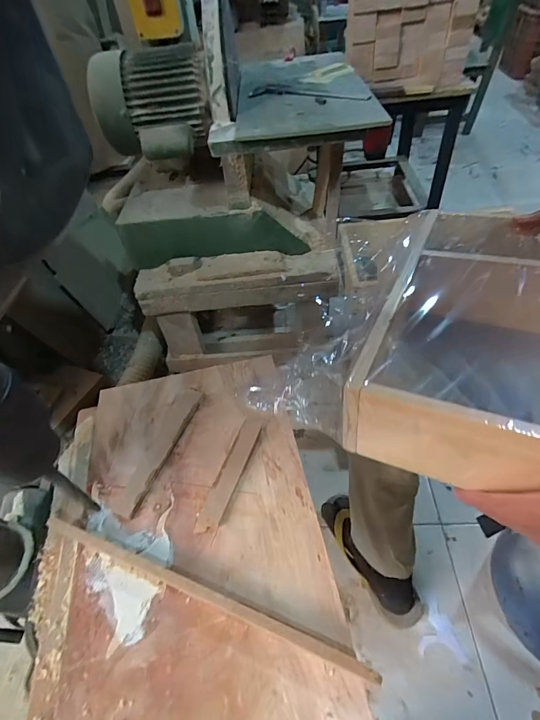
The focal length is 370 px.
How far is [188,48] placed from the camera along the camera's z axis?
694mm

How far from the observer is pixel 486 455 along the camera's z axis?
0.28 m

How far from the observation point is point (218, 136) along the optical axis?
593mm

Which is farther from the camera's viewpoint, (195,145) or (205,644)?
(195,145)

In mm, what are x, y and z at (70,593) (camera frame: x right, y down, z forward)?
(-193, 225, 358)

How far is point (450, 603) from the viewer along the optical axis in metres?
0.67

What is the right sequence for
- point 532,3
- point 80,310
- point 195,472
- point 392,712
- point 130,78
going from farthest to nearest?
point 532,3 → point 80,310 → point 130,78 → point 392,712 → point 195,472

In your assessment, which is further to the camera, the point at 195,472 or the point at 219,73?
the point at 219,73

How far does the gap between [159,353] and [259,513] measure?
73.5 cm

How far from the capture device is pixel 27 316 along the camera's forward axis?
100.0 centimetres

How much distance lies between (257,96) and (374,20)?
51.0 cm

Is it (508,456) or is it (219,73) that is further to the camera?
(219,73)

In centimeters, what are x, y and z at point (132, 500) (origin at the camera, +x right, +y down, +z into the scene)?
(-15.0, 15.2, 40.0)

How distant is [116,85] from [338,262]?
0.54m

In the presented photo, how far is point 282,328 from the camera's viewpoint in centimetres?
115.1

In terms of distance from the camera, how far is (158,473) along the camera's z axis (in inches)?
16.69

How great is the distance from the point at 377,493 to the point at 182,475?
30.9cm

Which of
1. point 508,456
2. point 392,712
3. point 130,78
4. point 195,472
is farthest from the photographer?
point 130,78

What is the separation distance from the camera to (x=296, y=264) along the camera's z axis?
807 mm

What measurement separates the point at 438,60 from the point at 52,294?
1.23 m

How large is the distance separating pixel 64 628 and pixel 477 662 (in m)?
0.64

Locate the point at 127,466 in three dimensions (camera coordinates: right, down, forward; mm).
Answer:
(-168, 125, 433)

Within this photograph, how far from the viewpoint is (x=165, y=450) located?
441 mm
